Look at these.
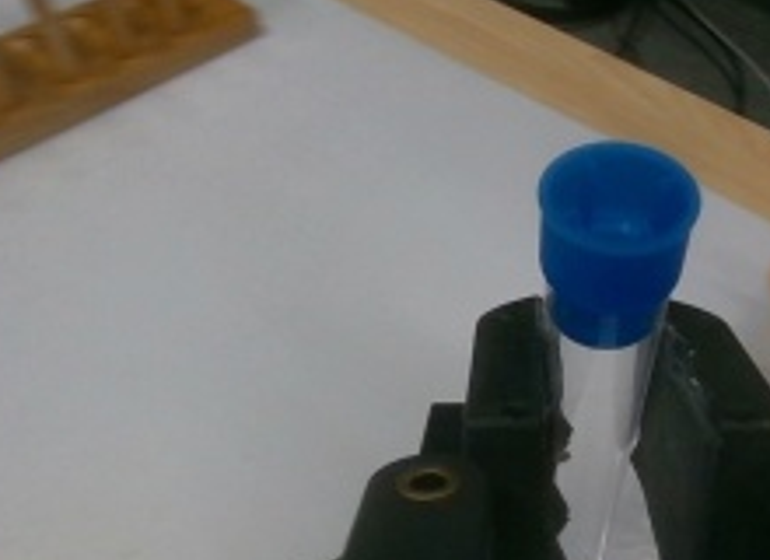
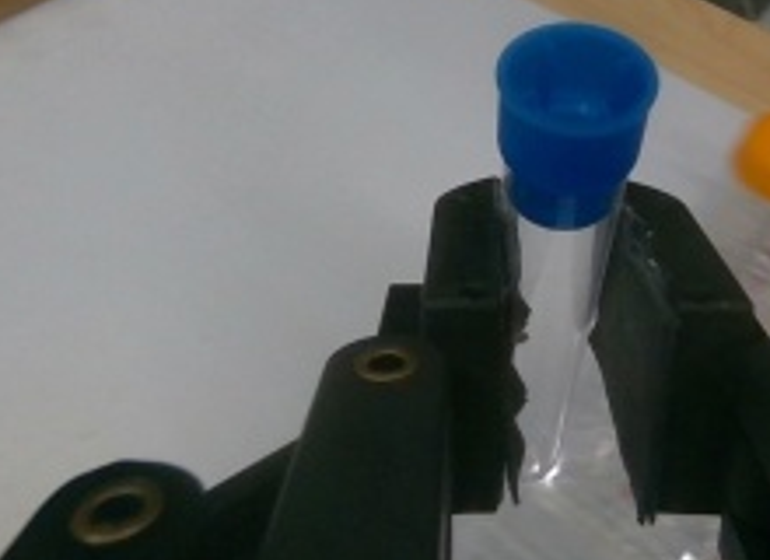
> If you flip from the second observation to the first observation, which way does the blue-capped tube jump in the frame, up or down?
Down
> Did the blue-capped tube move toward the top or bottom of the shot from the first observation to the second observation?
Top
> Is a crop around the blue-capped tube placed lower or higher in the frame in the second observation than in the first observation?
Higher
